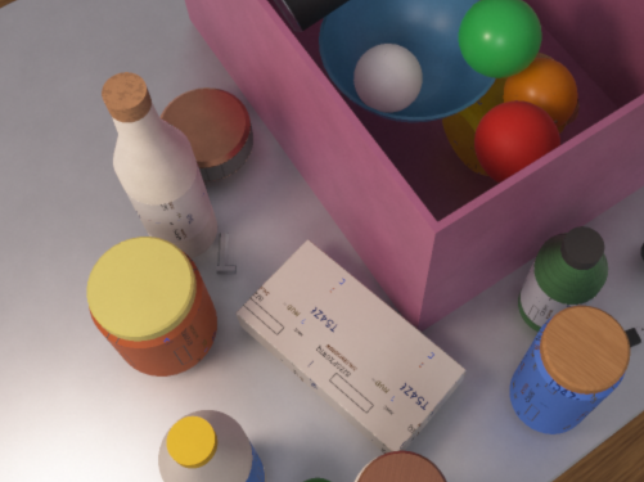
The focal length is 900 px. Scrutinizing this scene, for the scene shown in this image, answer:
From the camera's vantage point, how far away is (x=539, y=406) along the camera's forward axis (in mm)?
676

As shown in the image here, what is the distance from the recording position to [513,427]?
74.0cm

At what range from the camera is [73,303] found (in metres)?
0.80

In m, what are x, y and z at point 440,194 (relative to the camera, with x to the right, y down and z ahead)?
(0.109, -0.043, 0.822)

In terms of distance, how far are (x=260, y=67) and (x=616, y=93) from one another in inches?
13.58

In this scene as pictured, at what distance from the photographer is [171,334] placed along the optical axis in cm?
68.7

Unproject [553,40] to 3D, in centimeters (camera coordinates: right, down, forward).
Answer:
(23.3, -20.2, 88.4)

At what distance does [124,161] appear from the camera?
668 millimetres

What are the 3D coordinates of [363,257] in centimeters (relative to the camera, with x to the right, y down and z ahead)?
(3.6, 1.5, 79.4)

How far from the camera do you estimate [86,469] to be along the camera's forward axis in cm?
74.2

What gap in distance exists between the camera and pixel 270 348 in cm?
75.7

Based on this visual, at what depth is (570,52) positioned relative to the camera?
873 mm

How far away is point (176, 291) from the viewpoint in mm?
682
